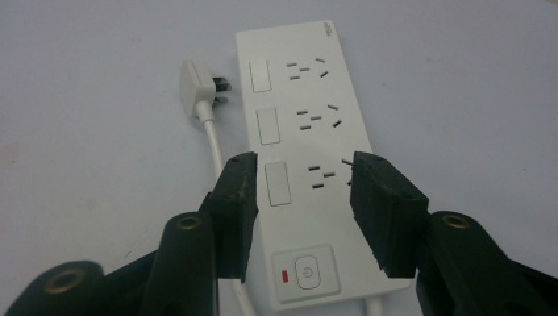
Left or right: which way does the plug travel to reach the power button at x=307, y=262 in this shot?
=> Right.
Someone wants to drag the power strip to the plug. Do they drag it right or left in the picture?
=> Left.
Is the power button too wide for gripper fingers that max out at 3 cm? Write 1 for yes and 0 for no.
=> 0
